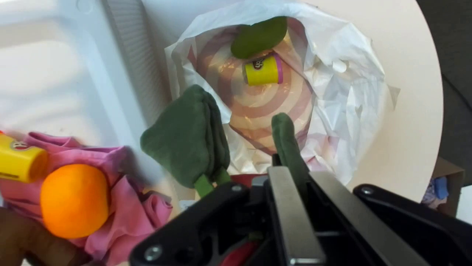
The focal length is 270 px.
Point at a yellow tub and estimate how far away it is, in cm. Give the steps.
Location: (262, 70)
Opposite edges: (243, 71), (282, 67)
Span in pixels = sqrt((282 - 243)^2 + (71 - 67)^2) = 39 px
Physical span: about 6.2 cm
Distance from the camera = focal length * physical span / span in pixels = 270 * 6.2 / 39 = 42.9 cm
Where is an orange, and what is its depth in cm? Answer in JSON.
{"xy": [75, 201], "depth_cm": 26.0}
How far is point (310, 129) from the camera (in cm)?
49.2
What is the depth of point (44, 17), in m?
0.257
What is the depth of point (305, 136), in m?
0.497
